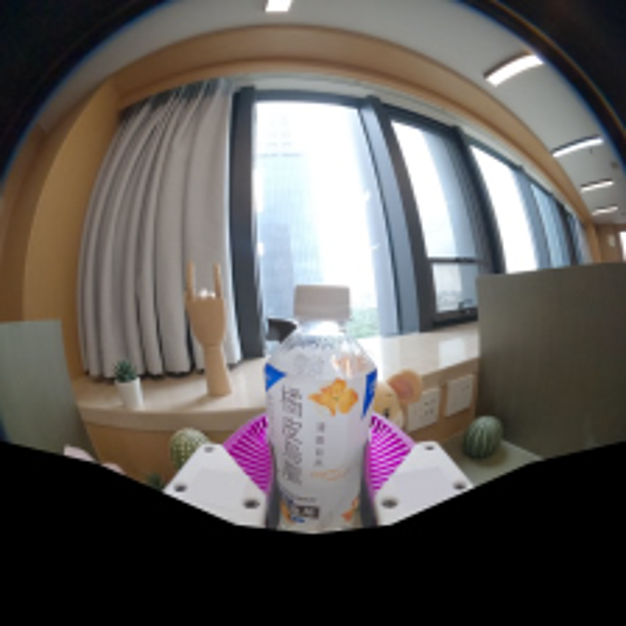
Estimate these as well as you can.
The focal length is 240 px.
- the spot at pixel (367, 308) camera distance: 112.3 centimetres.
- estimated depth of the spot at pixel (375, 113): 101.5 centimetres.
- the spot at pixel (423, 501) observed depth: 5.5 centimetres.
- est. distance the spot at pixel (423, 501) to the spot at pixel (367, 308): 109.2 centimetres.
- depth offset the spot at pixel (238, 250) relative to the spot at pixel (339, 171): -22.2 centimetres.
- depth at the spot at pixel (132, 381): 36.4 centimetres.
